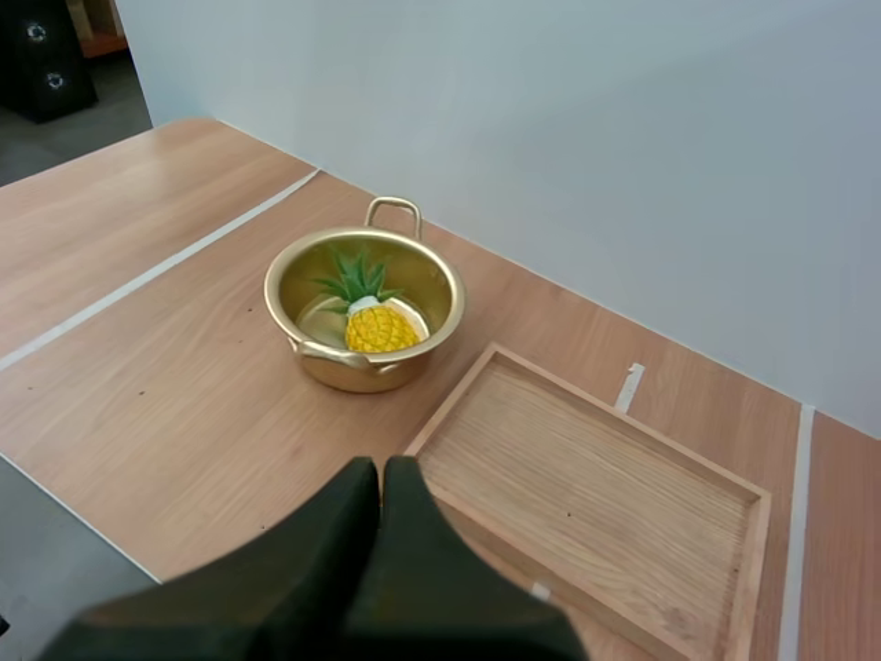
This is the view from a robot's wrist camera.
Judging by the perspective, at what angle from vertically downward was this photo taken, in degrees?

Roughly 44 deg.

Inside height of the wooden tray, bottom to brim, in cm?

Roughly 1.5 cm.

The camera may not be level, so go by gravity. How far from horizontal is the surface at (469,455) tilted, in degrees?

Roughly 0 deg.

